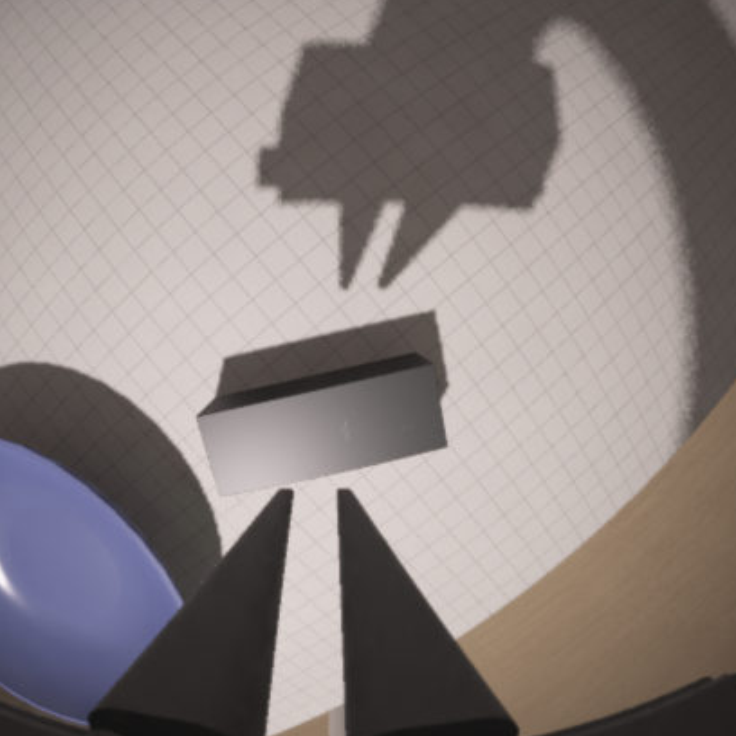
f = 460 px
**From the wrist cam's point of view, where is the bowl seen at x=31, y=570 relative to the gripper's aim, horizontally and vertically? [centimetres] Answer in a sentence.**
Slide 17.0 cm left and 10.5 cm down.

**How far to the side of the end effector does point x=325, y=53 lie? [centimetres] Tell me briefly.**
Roughly 0.2 cm right.

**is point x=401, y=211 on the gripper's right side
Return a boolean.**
True

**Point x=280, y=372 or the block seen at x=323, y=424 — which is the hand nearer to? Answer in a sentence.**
Go with the block seen at x=323, y=424.

